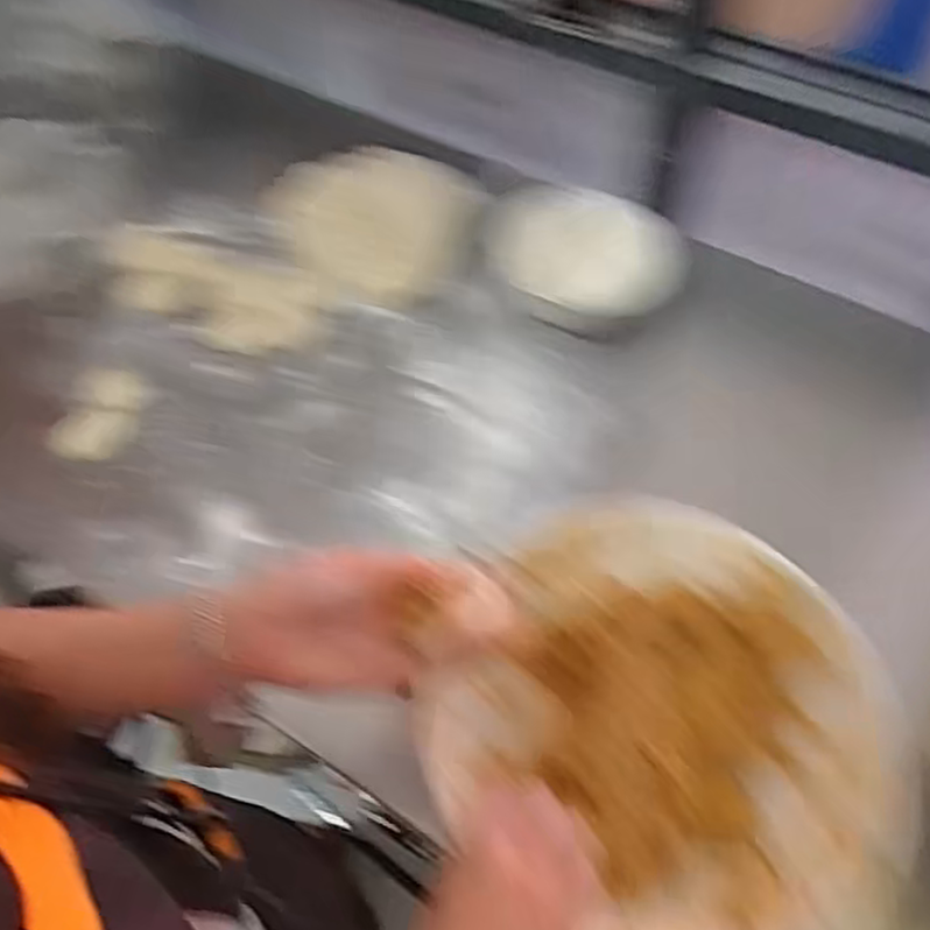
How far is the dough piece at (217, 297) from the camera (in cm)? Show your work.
Edge pixels: (105, 260), (324, 326)
Real size ≈ 22.4 cm
Apparent size = √((324 − 105)² + (326 − 260)²) = 229 px
Focal length ≈ 810 px
Distance from the camera = focal length × real size ÷ apparent size = 810 × 22.4 ÷ 229 = 79.2 cm
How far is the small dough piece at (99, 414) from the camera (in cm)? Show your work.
Edge pixels: (125, 370), (77, 460)
Real size ≈ 9.2 cm
Apparent size = √((125 − 77)² + (460 − 370)²) = 102 px
Distance from the camera = focal length × real size ÷ apparent size = 810 × 9.2 ÷ 102 = 73.1 cm
